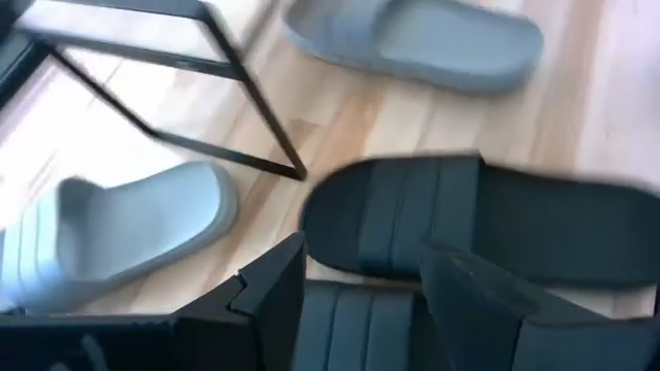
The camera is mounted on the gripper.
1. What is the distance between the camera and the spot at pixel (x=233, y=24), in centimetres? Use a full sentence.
The spot at pixel (x=233, y=24) lies at roughly 40.1 centimetres from the camera.
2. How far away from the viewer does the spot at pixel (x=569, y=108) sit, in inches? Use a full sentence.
From the viewpoint of this photo, the spot at pixel (x=569, y=108) is 11.3 inches away.
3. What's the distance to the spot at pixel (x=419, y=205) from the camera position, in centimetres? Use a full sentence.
Measured from the camera, the spot at pixel (x=419, y=205) is 22.6 centimetres away.
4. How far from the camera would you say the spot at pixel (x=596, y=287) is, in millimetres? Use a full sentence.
From the viewpoint of this photo, the spot at pixel (x=596, y=287) is 214 millimetres away.
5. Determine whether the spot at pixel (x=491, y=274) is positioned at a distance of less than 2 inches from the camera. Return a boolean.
false
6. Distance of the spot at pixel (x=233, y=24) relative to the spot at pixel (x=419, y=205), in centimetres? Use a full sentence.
The Euclidean distance from the spot at pixel (x=419, y=205) to the spot at pixel (x=233, y=24) measures 32.7 centimetres.
